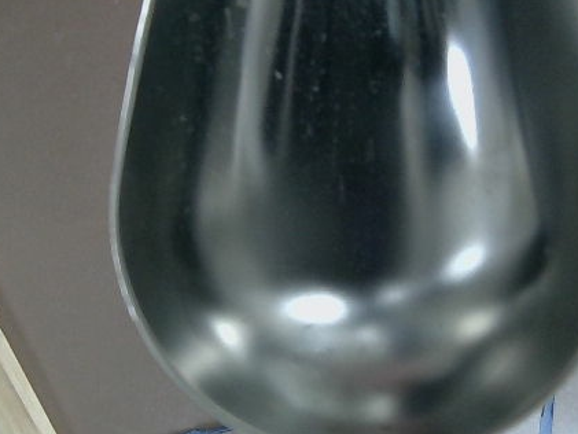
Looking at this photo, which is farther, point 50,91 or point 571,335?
point 50,91

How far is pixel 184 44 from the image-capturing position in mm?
127

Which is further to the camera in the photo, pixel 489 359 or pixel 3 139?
pixel 3 139

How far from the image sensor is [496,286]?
116 millimetres

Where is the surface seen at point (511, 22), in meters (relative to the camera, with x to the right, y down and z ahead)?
(0.045, -0.039, 0.129)

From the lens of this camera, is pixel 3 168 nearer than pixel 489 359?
No

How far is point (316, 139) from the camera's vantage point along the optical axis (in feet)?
0.40

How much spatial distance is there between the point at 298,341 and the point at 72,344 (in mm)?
295

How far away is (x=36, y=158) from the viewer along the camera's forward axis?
0.32 meters

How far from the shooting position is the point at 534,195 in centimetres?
12.1

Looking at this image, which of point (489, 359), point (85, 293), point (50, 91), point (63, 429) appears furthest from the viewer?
point (63, 429)

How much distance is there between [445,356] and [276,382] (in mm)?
31

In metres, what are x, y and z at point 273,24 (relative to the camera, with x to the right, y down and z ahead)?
(-0.003, -0.037, 0.126)

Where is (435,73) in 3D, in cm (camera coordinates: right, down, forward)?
(2.8, -2.8, 12.4)

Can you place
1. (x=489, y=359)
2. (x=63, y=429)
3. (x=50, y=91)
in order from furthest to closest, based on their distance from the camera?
1. (x=63, y=429)
2. (x=50, y=91)
3. (x=489, y=359)

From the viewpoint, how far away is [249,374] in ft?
0.37

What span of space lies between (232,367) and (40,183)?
0.806 ft

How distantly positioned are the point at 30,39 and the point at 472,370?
260 mm

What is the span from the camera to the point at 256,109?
12.3cm

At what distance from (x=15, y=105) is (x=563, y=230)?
0.873ft

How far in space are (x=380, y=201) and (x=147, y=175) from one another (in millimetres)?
44

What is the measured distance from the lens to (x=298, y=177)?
119 mm

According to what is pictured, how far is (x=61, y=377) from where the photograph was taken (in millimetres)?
382
